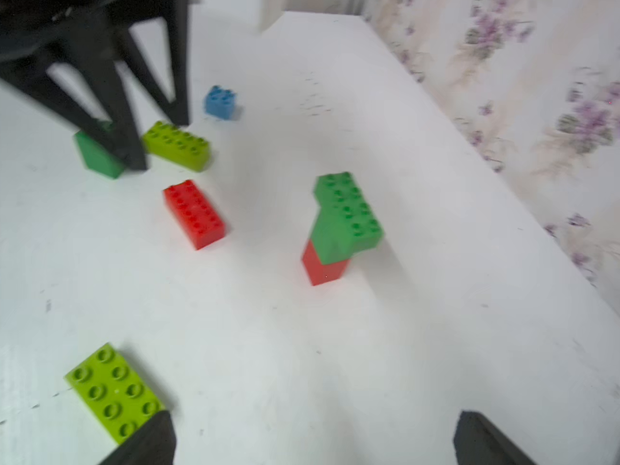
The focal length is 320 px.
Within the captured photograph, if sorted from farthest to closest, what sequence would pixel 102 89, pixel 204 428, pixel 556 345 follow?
1. pixel 556 345
2. pixel 204 428
3. pixel 102 89

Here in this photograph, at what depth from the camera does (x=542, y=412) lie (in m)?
0.30

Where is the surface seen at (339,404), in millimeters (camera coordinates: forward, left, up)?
(263, -25, -134)

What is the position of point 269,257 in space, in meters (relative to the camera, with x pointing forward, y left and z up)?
(0.329, 0.041, -0.024)

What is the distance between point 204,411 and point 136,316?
9.3 centimetres

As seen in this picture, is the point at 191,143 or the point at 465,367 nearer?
the point at 465,367

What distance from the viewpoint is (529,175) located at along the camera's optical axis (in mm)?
507

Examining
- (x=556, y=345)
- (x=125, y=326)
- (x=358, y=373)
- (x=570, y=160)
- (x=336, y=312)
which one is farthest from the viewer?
(x=570, y=160)

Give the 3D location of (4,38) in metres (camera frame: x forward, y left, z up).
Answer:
(0.146, 0.135, 0.080)

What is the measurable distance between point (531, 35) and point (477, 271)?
1.137ft

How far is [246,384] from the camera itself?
255 millimetres

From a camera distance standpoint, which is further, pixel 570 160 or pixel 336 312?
pixel 570 160

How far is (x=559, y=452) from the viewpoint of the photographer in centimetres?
28.5

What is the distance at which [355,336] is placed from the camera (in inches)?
11.88

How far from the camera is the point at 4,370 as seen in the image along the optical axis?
22.3 cm

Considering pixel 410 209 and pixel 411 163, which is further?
pixel 411 163

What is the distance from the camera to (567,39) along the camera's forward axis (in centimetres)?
44.3

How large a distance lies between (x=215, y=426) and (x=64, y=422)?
10.0cm

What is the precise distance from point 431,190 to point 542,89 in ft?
0.72

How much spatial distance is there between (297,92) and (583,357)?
491 mm

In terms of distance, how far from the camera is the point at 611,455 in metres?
0.29

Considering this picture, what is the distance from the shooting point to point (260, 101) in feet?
1.56

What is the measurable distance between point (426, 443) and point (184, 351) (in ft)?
0.70
